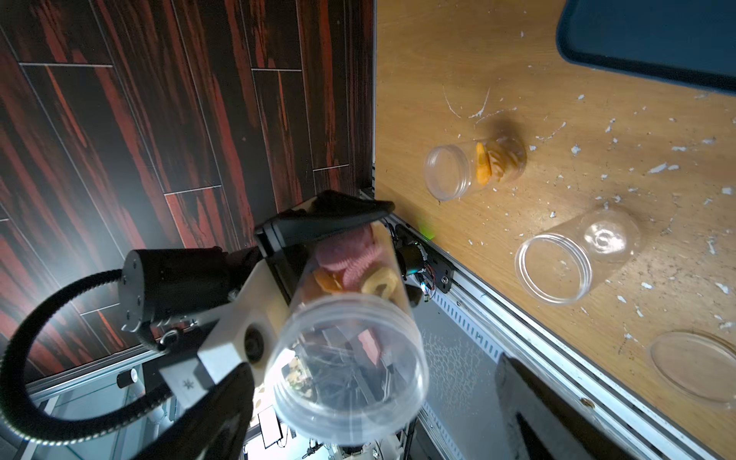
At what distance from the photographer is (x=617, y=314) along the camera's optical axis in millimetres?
301

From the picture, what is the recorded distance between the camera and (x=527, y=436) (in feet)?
0.267

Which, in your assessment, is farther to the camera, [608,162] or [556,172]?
[556,172]

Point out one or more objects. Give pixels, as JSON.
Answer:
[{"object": "empty clear jar", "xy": [574, 267]}, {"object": "clear lid", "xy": [697, 366]}]

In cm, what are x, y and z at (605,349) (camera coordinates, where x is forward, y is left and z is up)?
(31.9, -28.9, -14.1)

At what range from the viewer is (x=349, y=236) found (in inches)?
6.96

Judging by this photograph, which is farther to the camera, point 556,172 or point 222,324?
point 556,172

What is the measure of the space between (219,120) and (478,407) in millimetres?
803

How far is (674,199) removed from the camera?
0.791 feet

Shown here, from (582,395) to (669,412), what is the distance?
0.283 ft

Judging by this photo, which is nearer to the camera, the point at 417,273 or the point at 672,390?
the point at 672,390

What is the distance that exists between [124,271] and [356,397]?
209mm

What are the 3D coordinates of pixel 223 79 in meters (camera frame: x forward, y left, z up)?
(0.539, 0.313, 0.290)

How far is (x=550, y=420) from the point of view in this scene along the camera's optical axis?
0.071m

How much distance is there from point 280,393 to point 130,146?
2.103 feet

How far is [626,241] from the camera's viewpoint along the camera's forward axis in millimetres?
271

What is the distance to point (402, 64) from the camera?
520 mm

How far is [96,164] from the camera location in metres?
0.496
